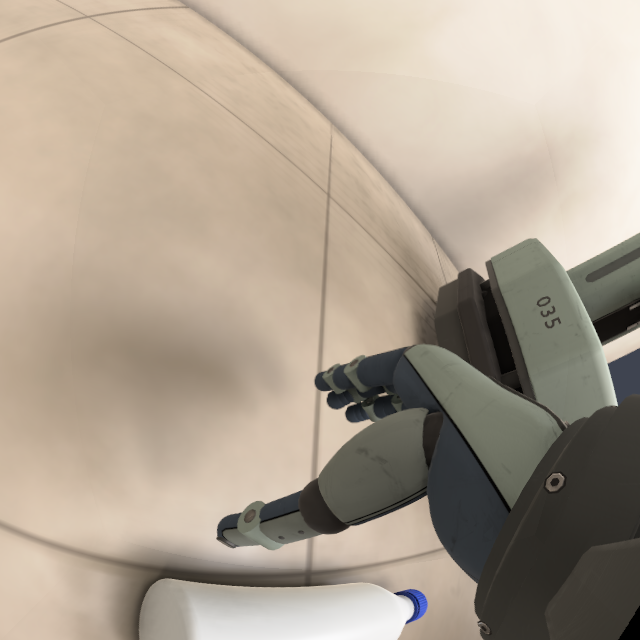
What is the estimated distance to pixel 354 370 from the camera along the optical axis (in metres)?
0.147

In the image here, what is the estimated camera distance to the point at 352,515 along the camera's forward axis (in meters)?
0.075

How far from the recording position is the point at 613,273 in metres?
0.373

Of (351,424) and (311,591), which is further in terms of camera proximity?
(351,424)

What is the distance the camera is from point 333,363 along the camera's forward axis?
29.1 centimetres

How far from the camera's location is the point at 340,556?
199mm

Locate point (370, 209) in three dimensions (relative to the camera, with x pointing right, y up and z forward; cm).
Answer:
(9.3, 20.4, 55.8)

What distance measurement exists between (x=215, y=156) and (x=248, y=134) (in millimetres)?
96

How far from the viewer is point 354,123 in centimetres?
64.8

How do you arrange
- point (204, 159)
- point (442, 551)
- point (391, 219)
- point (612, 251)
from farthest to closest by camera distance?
point (391, 219) > point (612, 251) > point (442, 551) > point (204, 159)

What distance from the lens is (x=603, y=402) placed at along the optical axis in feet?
0.804

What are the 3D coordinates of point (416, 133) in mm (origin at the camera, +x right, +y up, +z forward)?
(233, 450, 653)

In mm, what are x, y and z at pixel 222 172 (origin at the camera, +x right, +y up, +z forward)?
(-96, 145, 280)

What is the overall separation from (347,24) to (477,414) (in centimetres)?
74.2

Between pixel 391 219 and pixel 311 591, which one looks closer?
pixel 311 591

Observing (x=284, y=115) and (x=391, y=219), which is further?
(x=391, y=219)

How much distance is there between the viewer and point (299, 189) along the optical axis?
382mm

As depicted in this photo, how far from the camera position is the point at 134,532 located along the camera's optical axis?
0.376 ft

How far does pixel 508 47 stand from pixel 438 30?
17.0 centimetres

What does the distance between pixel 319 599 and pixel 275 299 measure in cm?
22.3

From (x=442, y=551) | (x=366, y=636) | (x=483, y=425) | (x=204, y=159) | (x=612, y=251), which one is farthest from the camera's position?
(x=612, y=251)

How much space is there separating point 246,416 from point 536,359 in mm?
318
